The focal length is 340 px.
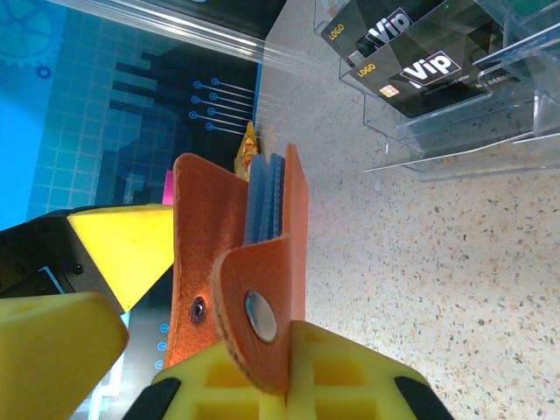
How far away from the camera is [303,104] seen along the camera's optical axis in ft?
1.603

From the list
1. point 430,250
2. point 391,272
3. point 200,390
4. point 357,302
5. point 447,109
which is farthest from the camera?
point 357,302

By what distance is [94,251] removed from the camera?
0.171 meters

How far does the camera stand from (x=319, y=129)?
1.389ft

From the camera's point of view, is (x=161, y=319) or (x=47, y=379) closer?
(x=47, y=379)

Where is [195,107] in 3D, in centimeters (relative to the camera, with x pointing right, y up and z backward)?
(-19.4, 24.1, -77.3)

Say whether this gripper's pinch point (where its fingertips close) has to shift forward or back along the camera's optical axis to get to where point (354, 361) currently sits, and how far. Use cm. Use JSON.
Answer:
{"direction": "back", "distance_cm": 2.3}

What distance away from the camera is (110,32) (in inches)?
28.34

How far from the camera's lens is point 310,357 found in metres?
0.071

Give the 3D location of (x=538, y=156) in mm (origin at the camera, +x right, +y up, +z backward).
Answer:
(127, 28, -168)

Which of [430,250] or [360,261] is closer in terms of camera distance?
[430,250]

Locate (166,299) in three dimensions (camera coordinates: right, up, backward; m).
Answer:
(-0.237, -0.178, -0.707)

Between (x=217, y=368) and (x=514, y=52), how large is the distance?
0.142 metres

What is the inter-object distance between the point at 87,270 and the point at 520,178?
22.8cm

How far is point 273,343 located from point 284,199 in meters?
0.053

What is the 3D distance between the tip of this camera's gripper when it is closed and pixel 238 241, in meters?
0.038

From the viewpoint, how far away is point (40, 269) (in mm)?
164

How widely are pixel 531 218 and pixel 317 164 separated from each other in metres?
0.266

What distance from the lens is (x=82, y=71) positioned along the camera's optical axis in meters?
0.696

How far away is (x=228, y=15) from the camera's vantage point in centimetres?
74.9

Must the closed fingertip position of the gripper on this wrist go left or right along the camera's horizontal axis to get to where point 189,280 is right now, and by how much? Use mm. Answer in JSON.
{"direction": "left", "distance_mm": 29}

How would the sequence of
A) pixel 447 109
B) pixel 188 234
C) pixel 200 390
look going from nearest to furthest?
pixel 200 390 → pixel 188 234 → pixel 447 109

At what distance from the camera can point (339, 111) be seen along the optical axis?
14.91 inches

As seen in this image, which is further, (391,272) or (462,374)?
(391,272)

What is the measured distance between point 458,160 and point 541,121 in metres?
0.051

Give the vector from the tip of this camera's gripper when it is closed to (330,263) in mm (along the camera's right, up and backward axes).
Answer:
(49, -17, -257)

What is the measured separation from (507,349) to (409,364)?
0.244 feet
